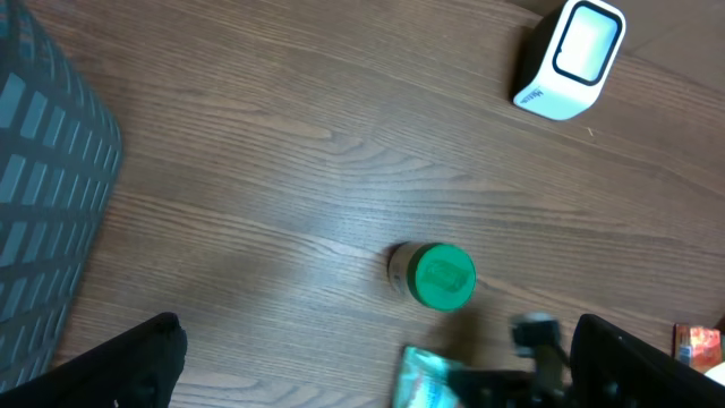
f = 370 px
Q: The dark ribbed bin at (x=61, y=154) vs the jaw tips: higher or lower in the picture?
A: Higher.
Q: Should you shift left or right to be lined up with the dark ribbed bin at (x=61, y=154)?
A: Left!
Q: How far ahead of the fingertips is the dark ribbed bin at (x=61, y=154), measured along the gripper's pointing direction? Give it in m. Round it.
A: About 0.17 m.
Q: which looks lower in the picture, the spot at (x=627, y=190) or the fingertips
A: The fingertips.
